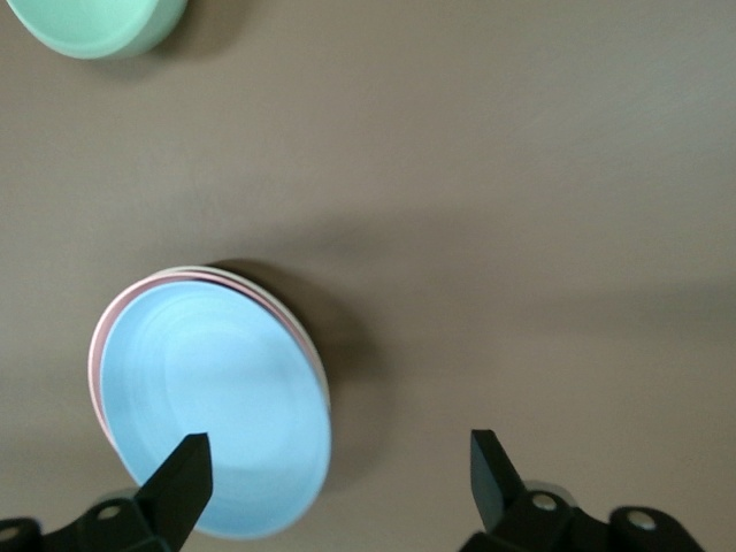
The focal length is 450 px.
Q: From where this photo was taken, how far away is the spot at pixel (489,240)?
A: Approximately 29.3 cm
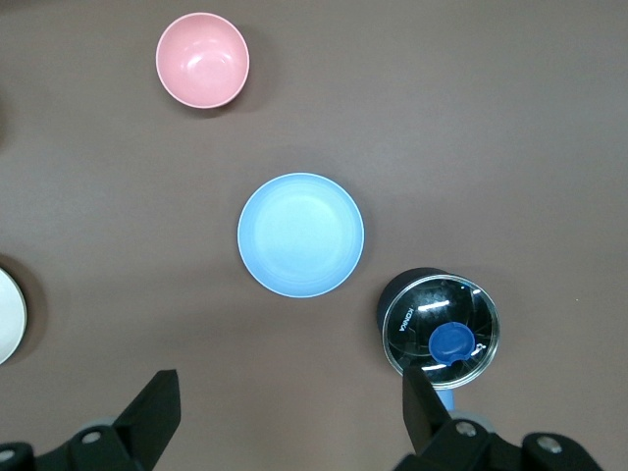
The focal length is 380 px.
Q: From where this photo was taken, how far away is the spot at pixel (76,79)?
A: Approximately 60.0 cm
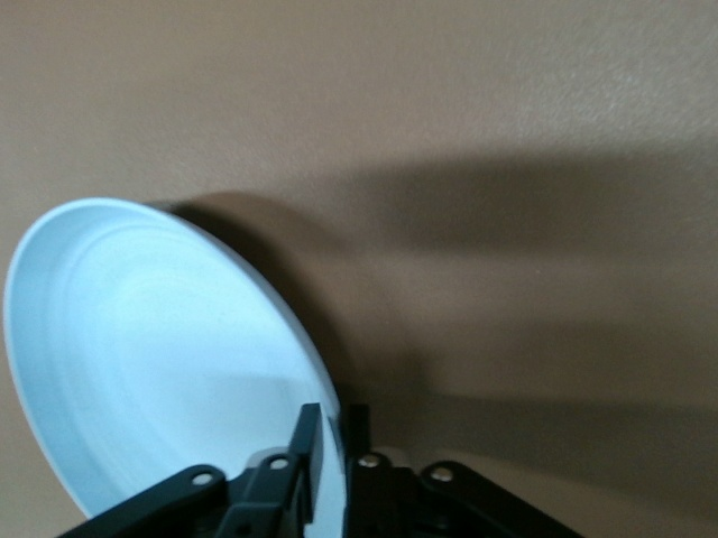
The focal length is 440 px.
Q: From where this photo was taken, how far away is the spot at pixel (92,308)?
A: Approximately 21.9 cm
